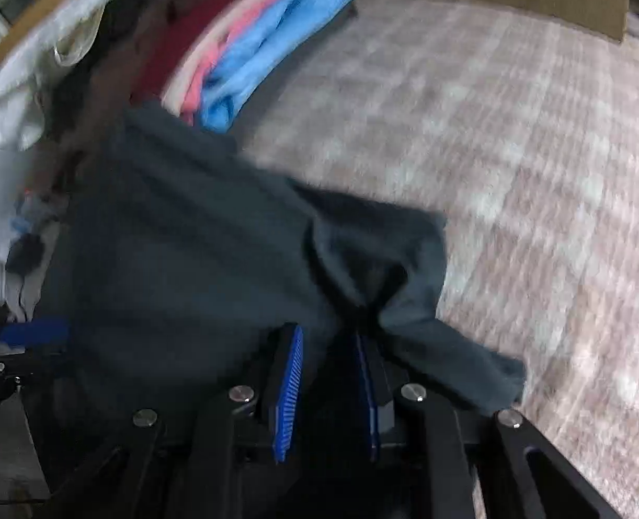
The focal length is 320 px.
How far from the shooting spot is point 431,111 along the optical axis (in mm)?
200

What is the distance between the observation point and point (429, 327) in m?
0.107

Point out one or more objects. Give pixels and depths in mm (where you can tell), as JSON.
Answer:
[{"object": "plaid bed cover", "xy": [560, 172], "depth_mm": 145}, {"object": "white cloth", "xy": [64, 36]}, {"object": "garment", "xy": [461, 365], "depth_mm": 96}]

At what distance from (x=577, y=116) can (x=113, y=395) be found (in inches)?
12.53

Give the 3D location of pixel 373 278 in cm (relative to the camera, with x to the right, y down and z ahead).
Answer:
(2.0, 0.7, 12.0)

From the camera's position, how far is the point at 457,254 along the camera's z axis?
0.151 meters

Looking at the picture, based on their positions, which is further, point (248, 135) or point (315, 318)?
point (248, 135)

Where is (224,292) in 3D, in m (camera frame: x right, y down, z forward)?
(-0.039, 0.014, 0.127)

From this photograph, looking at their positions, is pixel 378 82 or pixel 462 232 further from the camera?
pixel 378 82

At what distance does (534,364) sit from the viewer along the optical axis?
11.3cm

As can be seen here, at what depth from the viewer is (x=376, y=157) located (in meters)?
0.198

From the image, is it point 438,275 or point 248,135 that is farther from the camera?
point 248,135

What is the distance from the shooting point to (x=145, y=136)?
159mm

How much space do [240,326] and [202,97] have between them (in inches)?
7.72

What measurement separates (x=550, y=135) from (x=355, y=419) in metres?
0.200

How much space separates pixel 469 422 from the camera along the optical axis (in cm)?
6.8

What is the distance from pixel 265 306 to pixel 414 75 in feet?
0.722

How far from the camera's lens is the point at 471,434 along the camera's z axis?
6.4 centimetres
